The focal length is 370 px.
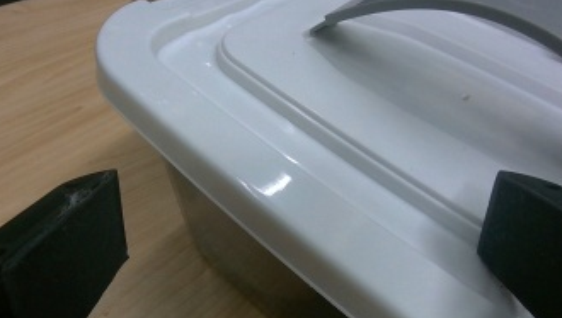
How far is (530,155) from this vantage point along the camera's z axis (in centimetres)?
12.6

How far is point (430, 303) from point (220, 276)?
0.505ft

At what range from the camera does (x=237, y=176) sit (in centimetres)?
11.0

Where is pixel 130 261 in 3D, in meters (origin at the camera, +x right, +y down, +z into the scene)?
(-0.089, 0.060, 0.211)

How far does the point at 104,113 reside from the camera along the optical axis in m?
0.29

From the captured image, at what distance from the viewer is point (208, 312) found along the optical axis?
0.649ft

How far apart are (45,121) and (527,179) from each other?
1.004ft

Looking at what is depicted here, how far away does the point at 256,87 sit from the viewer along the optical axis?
0.14m

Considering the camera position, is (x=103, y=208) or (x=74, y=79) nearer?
(x=103, y=208)

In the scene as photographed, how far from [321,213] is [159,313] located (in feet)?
0.48

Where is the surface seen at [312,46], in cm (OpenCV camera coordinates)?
(1.3, -4.7, 15.9)

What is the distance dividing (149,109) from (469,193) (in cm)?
10.3

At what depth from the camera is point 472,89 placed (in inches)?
6.01

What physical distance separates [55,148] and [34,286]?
24.0 cm

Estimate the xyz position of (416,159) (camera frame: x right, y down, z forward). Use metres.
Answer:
(0.041, 0.000, 0.114)

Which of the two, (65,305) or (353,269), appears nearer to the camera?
(65,305)

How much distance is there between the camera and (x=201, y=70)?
14.7cm

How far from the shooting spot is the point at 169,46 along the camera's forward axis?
0.500 ft

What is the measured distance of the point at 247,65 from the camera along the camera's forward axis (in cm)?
14.7

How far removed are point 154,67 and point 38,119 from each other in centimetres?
20.0

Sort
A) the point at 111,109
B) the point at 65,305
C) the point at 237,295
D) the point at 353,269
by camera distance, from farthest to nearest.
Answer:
the point at 111,109 → the point at 237,295 → the point at 353,269 → the point at 65,305

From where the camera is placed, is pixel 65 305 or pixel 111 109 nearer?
pixel 65 305

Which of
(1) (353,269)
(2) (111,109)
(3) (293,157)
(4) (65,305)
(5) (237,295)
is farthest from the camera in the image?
(2) (111,109)
